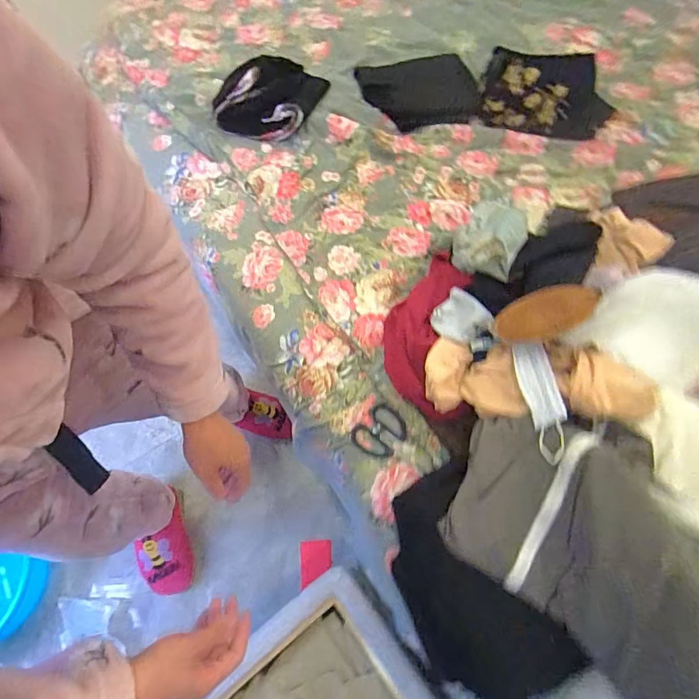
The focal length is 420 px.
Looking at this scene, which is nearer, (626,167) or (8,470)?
(8,470)

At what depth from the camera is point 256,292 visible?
0.869 metres

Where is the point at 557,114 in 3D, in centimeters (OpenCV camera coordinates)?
(49.4, -56.0, 100.0)

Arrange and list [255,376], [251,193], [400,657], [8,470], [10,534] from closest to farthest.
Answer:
1. [8,470]
2. [10,534]
3. [400,657]
4. [251,193]
5. [255,376]

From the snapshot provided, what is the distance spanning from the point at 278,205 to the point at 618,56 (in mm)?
1134

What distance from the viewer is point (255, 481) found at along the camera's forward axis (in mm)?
1135

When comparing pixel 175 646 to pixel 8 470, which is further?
pixel 8 470

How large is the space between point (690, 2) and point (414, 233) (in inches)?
56.07

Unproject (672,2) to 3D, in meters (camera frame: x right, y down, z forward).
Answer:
(1.059, -1.139, 1.379)

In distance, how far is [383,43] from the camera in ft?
3.836

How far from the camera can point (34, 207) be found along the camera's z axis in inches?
7.58

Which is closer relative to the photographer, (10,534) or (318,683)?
(10,534)

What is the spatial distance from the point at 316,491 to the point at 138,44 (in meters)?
1.303

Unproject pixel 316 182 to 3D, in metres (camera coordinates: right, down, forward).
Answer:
(-0.076, -0.378, 0.954)

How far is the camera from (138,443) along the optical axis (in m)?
1.169

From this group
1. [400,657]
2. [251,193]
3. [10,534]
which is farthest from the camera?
[251,193]

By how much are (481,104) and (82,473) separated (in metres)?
1.103

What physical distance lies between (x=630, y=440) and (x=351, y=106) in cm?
96.0

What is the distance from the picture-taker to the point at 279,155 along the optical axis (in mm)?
990

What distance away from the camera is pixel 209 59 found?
1.130 m

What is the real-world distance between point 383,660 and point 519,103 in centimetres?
120.9

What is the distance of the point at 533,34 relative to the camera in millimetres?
1181

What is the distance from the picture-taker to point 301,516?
108.7 centimetres
